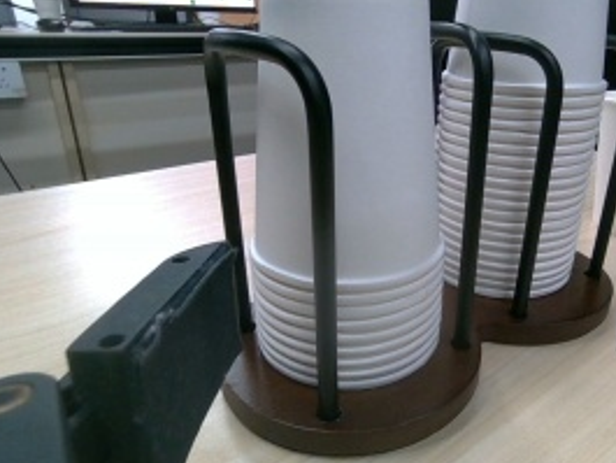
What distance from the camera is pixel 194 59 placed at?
1.647 metres

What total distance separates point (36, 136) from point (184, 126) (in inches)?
16.07

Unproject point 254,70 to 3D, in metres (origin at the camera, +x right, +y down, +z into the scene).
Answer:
(-0.174, -0.544, 1.763)

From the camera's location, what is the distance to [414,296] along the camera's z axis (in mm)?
173

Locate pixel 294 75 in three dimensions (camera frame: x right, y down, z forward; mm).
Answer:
(-3, -38, 126)

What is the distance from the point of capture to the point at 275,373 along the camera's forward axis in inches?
7.51

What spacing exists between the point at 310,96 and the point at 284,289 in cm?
7.3

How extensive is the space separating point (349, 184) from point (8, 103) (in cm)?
154.2

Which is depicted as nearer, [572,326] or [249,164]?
[572,326]

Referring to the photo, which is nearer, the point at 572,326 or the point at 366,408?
the point at 366,408

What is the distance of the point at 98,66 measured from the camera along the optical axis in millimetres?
1521

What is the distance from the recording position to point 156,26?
159.3 centimetres

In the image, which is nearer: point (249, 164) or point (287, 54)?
point (287, 54)

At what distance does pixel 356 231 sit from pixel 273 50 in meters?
0.060

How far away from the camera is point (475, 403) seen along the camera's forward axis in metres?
0.184

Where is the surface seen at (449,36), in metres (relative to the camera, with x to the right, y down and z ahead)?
(0.050, -0.068, 0.171)

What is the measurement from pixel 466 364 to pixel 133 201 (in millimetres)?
314

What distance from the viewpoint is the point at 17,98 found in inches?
57.01

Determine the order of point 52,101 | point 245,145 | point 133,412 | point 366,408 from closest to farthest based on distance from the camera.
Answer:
point 133,412 < point 366,408 < point 52,101 < point 245,145

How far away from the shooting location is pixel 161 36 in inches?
52.93

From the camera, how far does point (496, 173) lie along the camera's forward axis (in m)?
0.210

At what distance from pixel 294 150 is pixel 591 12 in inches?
5.34

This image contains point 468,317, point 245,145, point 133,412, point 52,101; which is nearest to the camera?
point 133,412
